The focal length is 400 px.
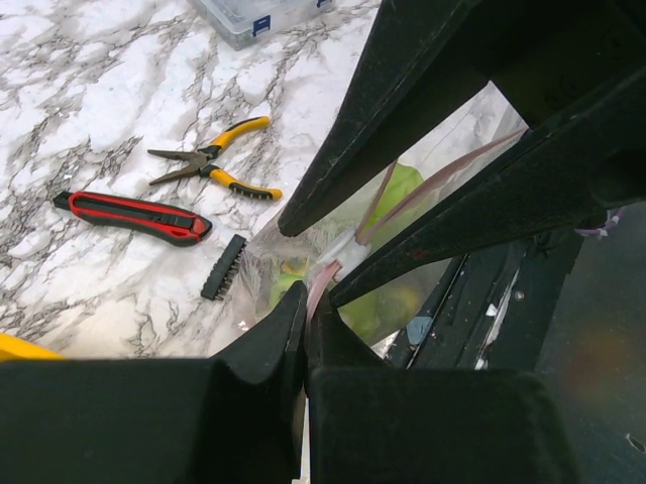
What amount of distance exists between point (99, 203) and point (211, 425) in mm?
444

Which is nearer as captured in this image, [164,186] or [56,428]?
[56,428]

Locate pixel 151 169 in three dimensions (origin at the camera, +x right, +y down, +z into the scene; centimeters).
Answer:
(-20.1, -8.9, 45.4)

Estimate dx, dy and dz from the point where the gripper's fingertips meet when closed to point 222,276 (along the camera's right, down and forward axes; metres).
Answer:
(-0.101, 0.012, 0.262)

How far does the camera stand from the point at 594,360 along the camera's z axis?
18.27 inches

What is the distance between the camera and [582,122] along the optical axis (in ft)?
0.205

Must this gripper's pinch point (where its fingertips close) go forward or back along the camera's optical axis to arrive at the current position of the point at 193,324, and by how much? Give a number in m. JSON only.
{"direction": "forward", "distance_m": 0.249}

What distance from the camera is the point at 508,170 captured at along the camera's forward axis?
7.3 cm

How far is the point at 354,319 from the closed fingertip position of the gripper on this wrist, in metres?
0.030

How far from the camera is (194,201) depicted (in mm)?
448

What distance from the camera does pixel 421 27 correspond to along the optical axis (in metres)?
0.073

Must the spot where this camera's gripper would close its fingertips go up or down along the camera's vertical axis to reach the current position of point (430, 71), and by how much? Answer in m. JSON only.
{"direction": "up", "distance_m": 0.055}

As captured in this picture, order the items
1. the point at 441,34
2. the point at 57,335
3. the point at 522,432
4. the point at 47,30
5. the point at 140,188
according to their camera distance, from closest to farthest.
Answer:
the point at 522,432 → the point at 441,34 → the point at 57,335 → the point at 140,188 → the point at 47,30

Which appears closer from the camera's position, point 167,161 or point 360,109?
point 360,109

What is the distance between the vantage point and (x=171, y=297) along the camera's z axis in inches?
15.91

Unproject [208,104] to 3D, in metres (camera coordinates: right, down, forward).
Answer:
(-0.150, -0.182, 0.502)

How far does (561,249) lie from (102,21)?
0.681 metres

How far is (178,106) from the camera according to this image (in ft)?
1.618

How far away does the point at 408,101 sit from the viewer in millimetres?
86

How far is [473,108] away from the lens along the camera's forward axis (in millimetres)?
587

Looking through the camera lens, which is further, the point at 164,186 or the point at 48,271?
the point at 164,186

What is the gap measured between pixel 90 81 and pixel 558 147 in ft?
1.854

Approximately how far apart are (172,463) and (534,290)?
0.531 meters

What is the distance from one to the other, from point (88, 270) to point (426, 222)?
40.9 cm

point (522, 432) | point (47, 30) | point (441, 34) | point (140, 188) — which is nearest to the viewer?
point (522, 432)

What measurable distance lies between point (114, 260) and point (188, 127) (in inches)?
7.30

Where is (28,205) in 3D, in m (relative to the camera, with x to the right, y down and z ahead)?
(-0.314, -0.044, 0.413)
